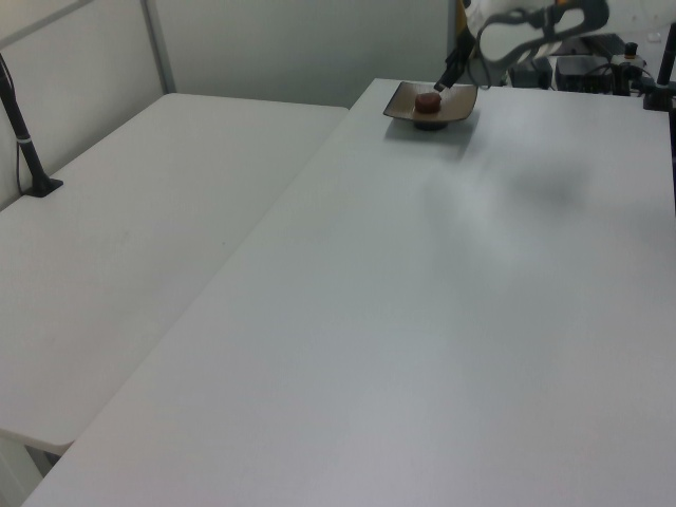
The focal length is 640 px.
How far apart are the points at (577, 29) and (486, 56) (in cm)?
18.3
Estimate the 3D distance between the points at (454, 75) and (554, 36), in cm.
31.8
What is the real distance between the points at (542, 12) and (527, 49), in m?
0.068
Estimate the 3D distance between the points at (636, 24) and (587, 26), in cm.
7.6
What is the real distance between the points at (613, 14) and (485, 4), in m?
0.308
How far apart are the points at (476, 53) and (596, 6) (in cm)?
35.1
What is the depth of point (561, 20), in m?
1.104
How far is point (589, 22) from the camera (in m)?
1.075
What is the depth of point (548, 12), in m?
1.118
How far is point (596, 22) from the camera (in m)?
1.071
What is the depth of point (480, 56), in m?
1.400
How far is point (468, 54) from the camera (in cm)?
139.4
